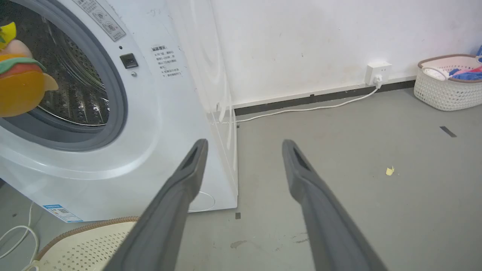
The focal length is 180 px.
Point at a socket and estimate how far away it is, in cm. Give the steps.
Position in the image: (377, 68)
Edge pixels: (366, 73), (389, 73)
Size in the image = 389 − 366 = 23 px
Physical size ≈ 10.5 cm
Depth = focal length × physical size / size in the image = 180 × 10.5 / 23 = 82.2 cm
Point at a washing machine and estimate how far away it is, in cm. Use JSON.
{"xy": [94, 149], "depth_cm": 42.5}
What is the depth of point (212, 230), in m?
0.544
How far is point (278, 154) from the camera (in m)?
0.727
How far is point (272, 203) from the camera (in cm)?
57.8
